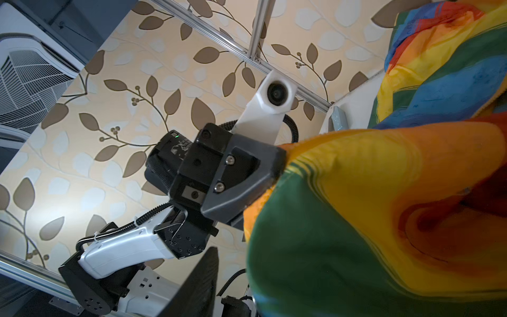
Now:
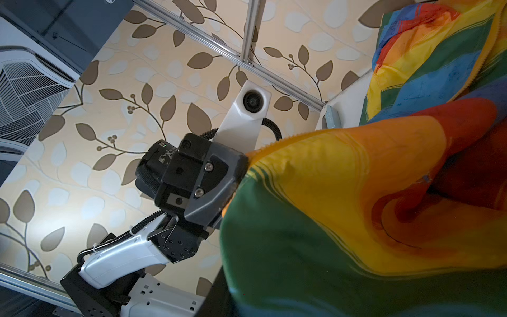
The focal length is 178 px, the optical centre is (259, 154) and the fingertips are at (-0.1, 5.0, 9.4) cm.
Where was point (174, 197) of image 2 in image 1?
[190, 191]
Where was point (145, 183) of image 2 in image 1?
[155, 174]
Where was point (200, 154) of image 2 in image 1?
[220, 146]
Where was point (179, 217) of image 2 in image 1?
[189, 212]
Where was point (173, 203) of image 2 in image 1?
[188, 196]
